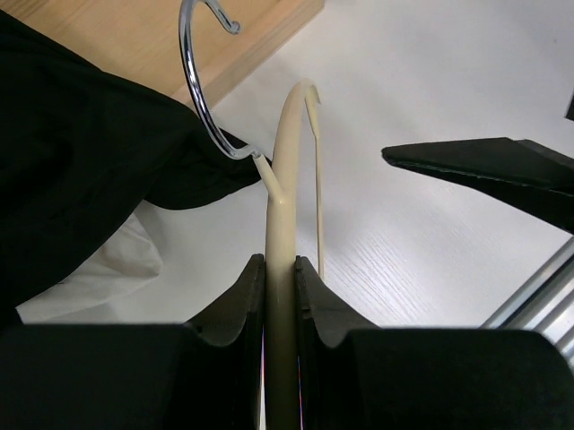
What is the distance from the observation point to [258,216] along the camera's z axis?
39.8cm

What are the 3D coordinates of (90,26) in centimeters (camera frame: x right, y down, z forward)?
(-23.1, -22.3, 40.2)

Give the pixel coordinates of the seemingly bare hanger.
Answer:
(281, 179)

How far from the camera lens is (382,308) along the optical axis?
396 mm

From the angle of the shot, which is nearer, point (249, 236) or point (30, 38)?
point (30, 38)

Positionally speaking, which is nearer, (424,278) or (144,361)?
(144,361)

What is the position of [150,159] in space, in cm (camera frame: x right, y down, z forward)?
(-11.3, -4.9, 28.5)

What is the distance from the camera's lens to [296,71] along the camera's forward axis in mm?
413

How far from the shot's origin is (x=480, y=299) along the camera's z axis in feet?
1.316

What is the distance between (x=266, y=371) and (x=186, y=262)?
0.982 ft

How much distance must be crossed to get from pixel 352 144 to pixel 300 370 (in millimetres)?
339

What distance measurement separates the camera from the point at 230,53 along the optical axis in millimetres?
363

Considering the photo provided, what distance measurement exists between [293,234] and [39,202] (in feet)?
0.689

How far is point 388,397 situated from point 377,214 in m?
0.384

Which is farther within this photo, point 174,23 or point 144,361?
point 174,23

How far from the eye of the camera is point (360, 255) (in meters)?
0.399

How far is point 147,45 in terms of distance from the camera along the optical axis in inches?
15.90

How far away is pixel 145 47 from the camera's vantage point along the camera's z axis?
0.404 m
